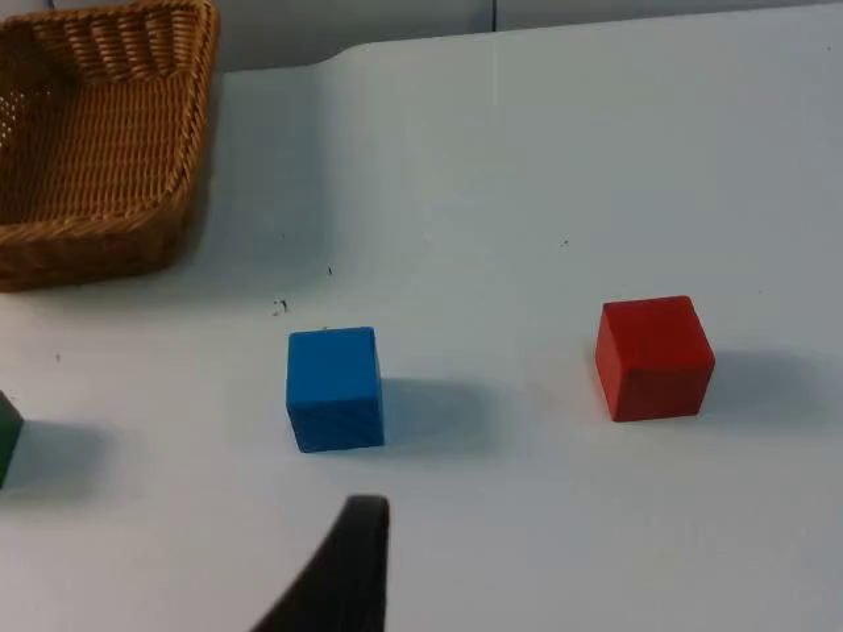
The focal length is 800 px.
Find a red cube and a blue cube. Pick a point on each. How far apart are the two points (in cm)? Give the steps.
Red cube: at (652, 356), depth ≈ 43.2 cm
Blue cube: at (333, 389), depth ≈ 43.5 cm
Gap across the image ≈ 17.3 cm
Depth gap = 43.5 - 43.2 = 0.3 cm
Total distance = √(gap across the image² + depth gap²) = √(17.3² + 0.3²) = 17.3 cm
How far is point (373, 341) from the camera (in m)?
0.458
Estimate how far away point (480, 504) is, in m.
0.439
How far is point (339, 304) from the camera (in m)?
0.544
